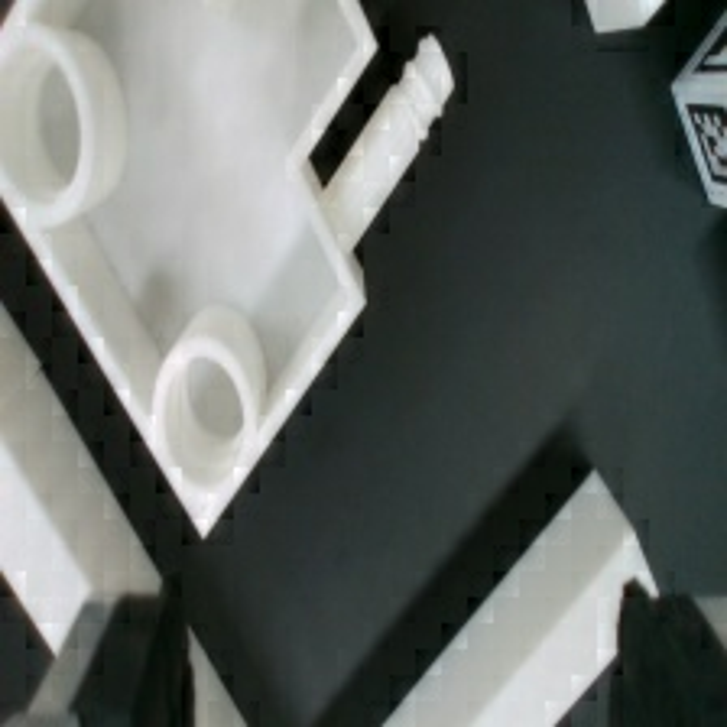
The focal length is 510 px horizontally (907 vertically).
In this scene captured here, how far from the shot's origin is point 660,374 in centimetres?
20.0

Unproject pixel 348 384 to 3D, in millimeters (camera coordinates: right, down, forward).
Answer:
(-8, 6, 195)

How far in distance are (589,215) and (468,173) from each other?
0.046 meters

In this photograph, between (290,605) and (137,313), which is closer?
(137,313)

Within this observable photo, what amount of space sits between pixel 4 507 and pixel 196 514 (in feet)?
0.200

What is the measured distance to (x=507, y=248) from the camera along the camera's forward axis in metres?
0.189

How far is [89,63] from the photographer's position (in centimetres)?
15.6

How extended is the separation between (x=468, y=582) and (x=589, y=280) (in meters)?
0.082

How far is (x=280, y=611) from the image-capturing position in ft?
0.686

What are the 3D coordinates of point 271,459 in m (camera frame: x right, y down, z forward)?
(-0.038, 0.022, 0.198)

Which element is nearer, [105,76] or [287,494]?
[105,76]

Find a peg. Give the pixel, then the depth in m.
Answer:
(180, 196), 0.179 m

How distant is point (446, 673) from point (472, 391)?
6.6 cm

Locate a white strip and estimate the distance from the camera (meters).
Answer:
[553, 618], 0.184 meters

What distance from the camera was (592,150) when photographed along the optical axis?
0.184m

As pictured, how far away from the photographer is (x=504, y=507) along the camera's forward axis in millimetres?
206

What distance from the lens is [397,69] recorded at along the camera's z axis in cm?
17.7

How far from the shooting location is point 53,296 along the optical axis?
184 millimetres

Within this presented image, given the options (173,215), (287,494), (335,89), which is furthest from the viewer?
(287,494)
